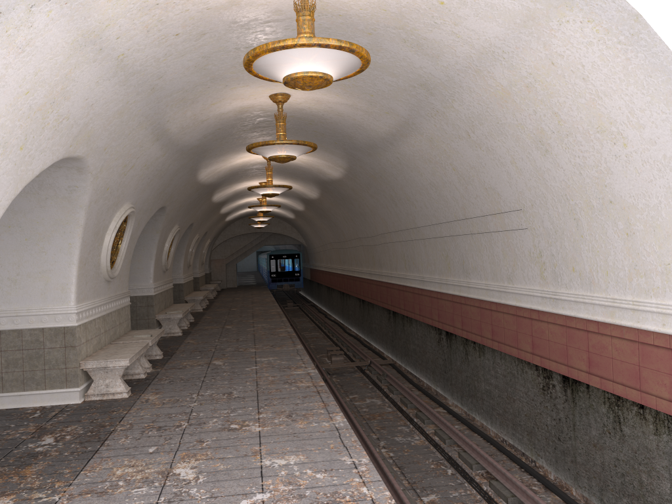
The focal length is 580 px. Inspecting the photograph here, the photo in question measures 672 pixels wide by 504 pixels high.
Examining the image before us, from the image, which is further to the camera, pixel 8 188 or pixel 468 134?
pixel 468 134

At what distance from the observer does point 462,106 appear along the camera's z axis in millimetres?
6494

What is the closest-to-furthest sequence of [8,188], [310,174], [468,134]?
[8,188] < [468,134] < [310,174]

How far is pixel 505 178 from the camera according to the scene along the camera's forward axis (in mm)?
6887

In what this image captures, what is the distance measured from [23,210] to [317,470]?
478cm

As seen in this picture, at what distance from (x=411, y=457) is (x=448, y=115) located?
15.3ft

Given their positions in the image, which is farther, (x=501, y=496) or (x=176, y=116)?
(x=176, y=116)

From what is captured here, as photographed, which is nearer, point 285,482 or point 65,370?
point 285,482

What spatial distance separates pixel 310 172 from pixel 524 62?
10009 mm

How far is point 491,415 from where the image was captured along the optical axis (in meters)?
8.72

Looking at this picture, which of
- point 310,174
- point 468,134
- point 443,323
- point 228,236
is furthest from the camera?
point 228,236

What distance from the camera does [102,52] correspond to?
4674 millimetres

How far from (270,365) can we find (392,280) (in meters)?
5.39

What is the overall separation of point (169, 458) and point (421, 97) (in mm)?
4782

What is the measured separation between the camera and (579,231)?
19.2 feet

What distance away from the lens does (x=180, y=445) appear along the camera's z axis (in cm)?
547

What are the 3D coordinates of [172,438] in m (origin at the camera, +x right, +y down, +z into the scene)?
(-1.60, 1.83, 5.73)

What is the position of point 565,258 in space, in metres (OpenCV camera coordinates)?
(2.46, 0.07, 6.24)

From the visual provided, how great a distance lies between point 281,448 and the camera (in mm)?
5279

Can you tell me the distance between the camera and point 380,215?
13427 mm

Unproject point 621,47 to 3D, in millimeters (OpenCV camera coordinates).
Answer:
(2002, -1435, 4085)

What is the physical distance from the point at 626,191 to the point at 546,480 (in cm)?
356

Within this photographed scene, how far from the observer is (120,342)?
908 centimetres
